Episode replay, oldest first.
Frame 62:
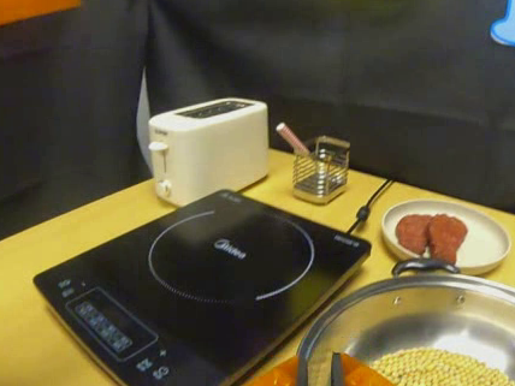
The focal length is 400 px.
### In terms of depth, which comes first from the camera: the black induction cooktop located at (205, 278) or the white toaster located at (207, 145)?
black induction cooktop

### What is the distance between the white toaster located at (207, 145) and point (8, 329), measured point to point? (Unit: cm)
40.9

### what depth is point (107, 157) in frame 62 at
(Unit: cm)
108.8

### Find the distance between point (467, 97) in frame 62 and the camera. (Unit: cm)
61.6

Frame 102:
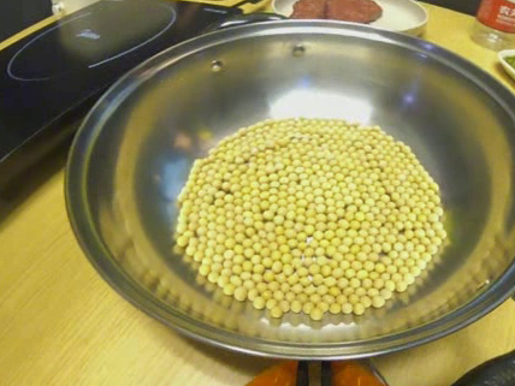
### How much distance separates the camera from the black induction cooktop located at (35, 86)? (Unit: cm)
29.6

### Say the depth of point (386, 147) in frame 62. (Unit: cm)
75.3

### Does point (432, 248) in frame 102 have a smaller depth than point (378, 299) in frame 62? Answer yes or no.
yes

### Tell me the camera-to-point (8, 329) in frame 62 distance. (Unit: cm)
34.0

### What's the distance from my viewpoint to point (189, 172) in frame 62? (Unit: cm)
58.3

